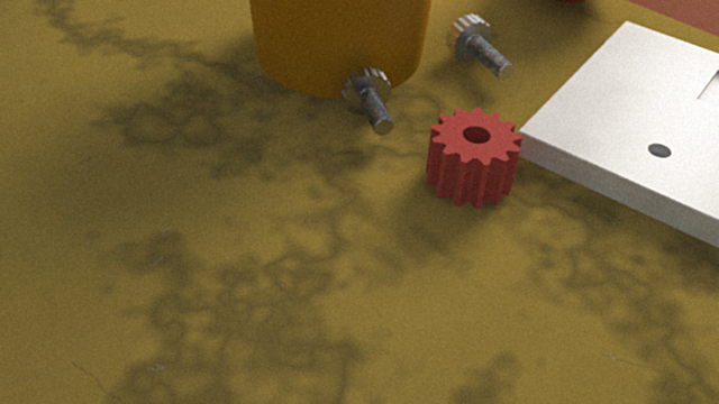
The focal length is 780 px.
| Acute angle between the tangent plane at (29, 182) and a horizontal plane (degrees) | 0 |
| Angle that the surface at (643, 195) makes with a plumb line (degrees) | 0 |
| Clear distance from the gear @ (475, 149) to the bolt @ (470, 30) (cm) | 4.0 |
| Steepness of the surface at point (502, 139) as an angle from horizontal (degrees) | 0 |
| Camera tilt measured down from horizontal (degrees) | 44 |
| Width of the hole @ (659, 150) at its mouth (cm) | 0.9 |
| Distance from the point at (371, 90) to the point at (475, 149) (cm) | 5.5 |
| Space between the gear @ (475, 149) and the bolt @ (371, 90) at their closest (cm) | 1.7 |
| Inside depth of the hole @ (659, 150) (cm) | 0.4 |
